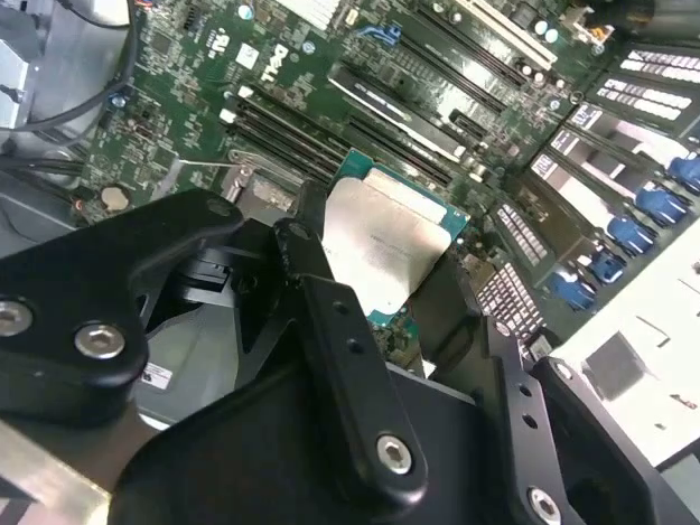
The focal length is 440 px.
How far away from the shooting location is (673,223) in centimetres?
21.0

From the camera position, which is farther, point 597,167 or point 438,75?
point 438,75

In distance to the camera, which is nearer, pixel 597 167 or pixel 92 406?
pixel 92 406

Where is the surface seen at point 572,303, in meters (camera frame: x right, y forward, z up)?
(0.124, 0.245, -0.023)

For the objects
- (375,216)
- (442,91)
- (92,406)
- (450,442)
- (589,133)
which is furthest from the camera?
(442,91)

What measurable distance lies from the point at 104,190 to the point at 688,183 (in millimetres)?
377

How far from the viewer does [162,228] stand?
3.50 inches

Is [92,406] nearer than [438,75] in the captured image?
Yes

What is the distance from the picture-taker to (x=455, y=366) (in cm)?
11.7

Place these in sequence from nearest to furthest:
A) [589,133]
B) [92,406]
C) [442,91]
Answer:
1. [92,406]
2. [589,133]
3. [442,91]

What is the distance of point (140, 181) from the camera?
1.126 feet

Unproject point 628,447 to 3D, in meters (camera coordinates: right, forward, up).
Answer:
(0.059, 0.093, -0.039)

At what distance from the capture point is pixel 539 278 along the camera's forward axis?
10.16 inches

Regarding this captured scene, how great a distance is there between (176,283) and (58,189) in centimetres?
34.1

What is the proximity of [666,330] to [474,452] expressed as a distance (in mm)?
439

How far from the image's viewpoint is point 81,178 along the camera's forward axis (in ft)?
1.126

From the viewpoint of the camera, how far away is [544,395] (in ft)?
0.357

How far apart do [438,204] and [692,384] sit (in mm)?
489

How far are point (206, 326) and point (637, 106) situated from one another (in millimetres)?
332

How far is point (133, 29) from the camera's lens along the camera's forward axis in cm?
28.2

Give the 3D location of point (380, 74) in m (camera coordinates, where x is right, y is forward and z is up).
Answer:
(0.021, 0.304, 0.130)

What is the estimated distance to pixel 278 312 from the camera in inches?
3.74

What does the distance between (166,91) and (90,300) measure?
0.953 ft
